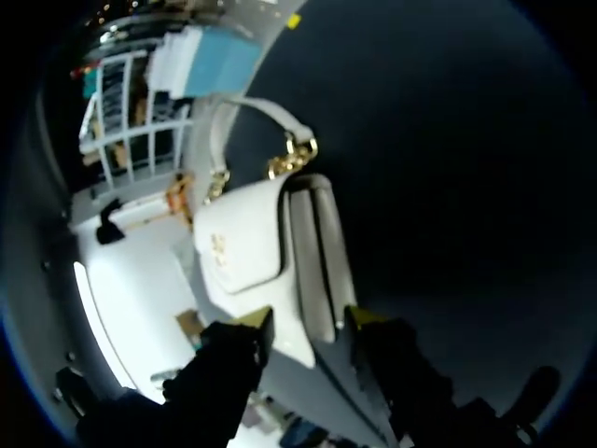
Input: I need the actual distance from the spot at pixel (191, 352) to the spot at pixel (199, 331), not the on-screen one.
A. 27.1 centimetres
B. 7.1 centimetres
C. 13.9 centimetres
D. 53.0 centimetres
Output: D. 53.0 centimetres
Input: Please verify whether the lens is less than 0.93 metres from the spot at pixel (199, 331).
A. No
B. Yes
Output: A. No
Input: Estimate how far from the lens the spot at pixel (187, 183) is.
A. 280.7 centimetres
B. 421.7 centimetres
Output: A. 280.7 centimetres
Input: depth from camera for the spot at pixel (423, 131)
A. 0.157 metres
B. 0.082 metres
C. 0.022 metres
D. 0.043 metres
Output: B. 0.082 metres
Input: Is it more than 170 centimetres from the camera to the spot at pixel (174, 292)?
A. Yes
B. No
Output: A. Yes
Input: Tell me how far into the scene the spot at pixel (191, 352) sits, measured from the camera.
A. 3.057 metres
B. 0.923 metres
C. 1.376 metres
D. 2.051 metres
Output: D. 2.051 metres
